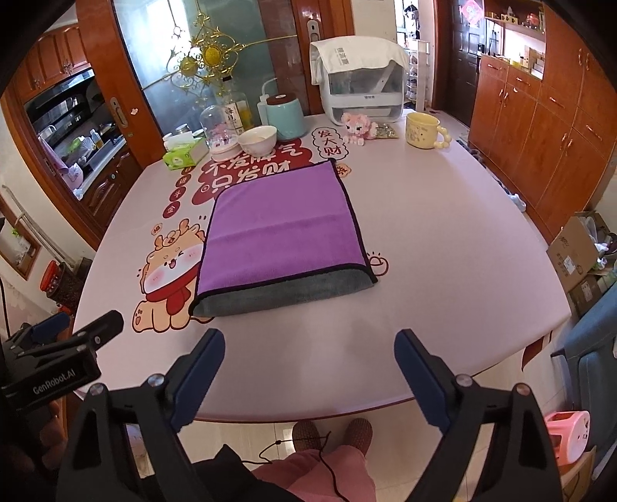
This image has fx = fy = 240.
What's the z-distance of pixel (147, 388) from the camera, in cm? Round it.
6 centimetres
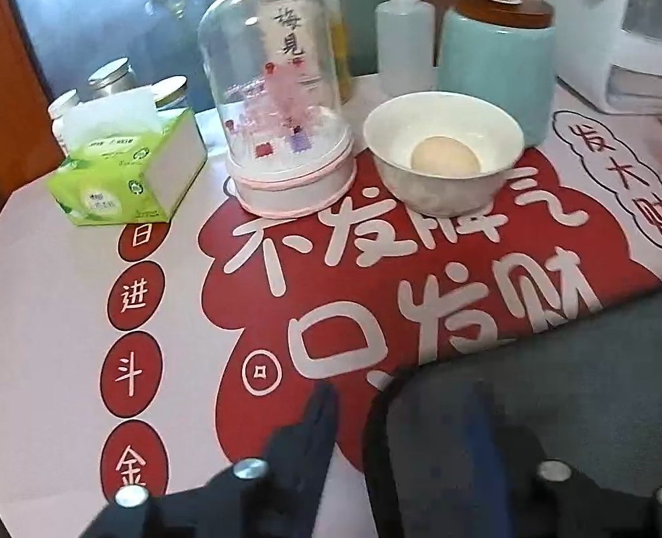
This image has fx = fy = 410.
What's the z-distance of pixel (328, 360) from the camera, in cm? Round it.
24 centimetres
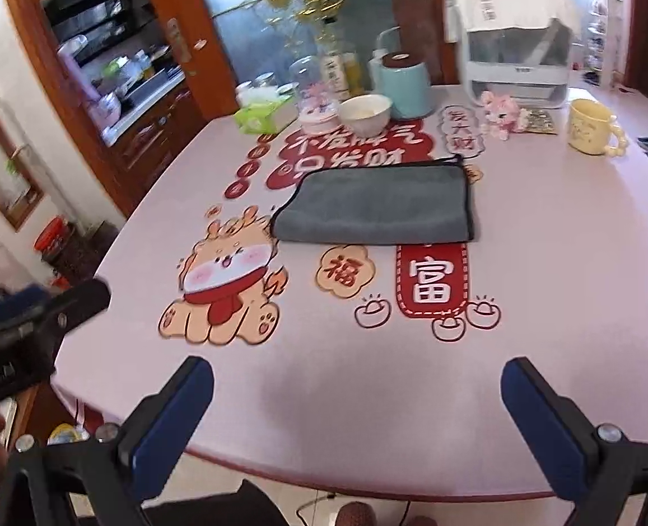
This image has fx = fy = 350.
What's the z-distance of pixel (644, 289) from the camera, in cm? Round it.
30 centimetres
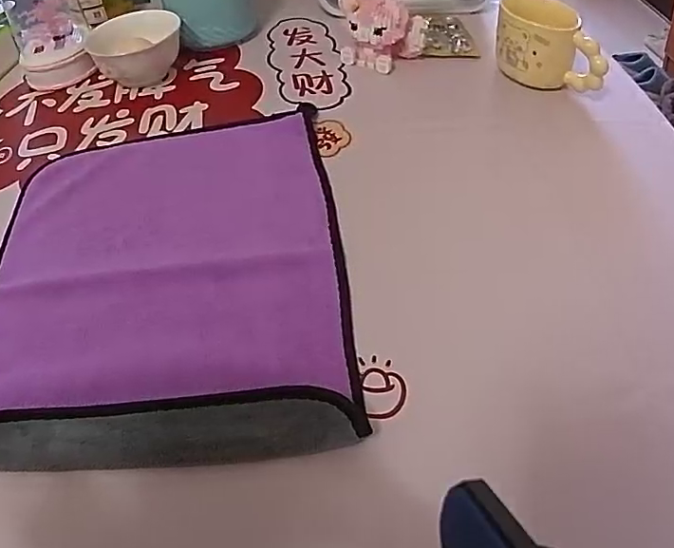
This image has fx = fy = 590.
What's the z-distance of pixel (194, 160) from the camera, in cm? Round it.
52 centimetres
